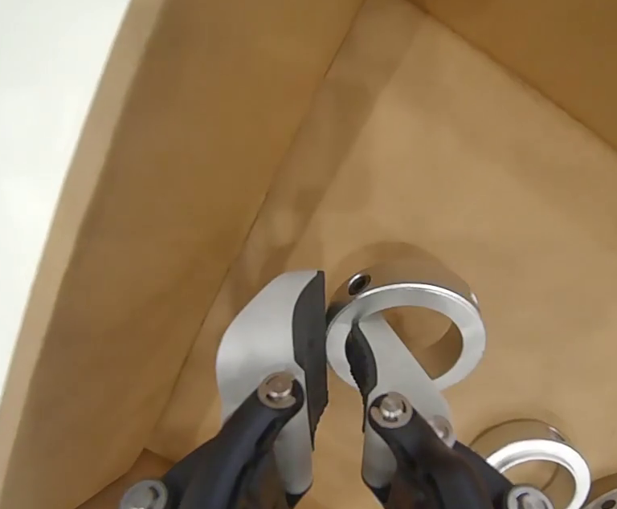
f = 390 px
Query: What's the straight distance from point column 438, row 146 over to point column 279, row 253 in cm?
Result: 6.6
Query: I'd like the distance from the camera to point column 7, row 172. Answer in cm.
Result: 15.8
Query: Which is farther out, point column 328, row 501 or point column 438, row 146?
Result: point column 328, row 501
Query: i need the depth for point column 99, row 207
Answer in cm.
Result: 8.2
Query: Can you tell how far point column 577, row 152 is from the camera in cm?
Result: 12.5
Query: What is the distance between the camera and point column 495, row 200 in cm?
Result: 13.1
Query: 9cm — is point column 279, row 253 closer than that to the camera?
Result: No.
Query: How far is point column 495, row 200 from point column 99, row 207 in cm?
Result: 11.8
